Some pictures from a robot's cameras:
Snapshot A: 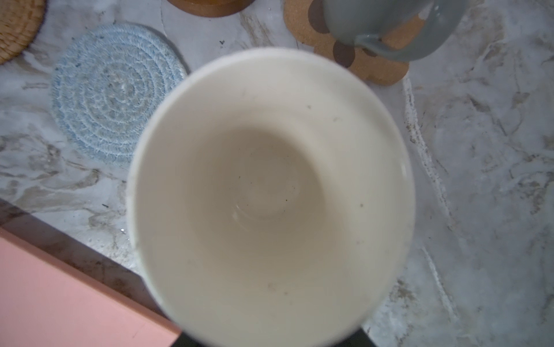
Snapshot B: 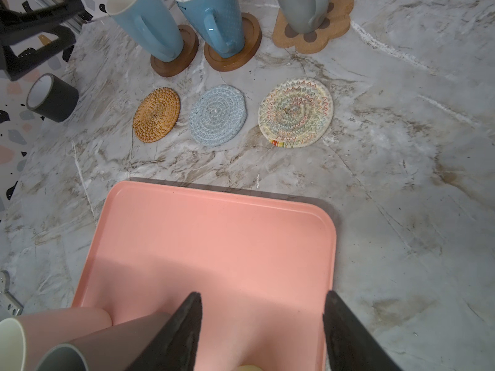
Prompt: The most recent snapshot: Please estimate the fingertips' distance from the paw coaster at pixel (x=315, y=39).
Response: around 0.348 meters

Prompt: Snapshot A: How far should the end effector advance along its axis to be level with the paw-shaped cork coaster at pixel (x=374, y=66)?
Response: around 0.126 meters

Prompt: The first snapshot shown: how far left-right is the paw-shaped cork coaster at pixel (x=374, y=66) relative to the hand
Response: 0.090 meters right

